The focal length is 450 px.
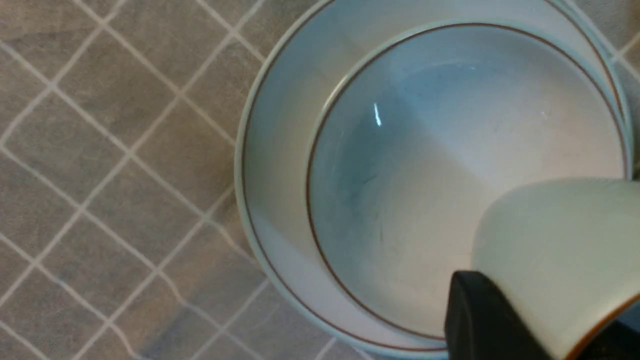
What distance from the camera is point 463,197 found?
0.22 m

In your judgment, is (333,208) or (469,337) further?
(333,208)

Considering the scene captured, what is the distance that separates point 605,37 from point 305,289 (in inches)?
7.44

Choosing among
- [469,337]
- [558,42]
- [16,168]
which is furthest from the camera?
[16,168]

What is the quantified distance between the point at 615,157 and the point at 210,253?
198 millimetres

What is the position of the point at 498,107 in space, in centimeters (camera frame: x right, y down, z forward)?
(7.9, -3.8, 21.2)

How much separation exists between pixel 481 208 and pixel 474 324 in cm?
14.1

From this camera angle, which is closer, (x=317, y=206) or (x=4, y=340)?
(x=317, y=206)

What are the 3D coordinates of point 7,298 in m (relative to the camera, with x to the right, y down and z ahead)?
(-0.169, 0.058, 0.238)

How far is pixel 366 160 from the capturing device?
0.21 metres

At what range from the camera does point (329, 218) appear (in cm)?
19.4

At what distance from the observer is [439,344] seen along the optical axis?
224mm

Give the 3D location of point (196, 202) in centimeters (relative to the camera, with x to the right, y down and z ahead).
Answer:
(-6.7, 0.7, 23.0)

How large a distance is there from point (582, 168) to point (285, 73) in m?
0.14

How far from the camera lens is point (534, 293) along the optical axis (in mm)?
97

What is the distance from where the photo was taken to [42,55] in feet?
0.72

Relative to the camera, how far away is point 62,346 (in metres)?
0.24

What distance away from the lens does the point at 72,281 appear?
0.778ft

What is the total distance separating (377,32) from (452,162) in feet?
0.23

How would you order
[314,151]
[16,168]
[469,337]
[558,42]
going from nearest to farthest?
1. [469,337]
2. [314,151]
3. [558,42]
4. [16,168]

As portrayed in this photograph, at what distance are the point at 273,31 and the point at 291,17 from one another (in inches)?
0.42

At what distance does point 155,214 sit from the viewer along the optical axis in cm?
23.1

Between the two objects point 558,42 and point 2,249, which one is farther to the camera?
point 2,249
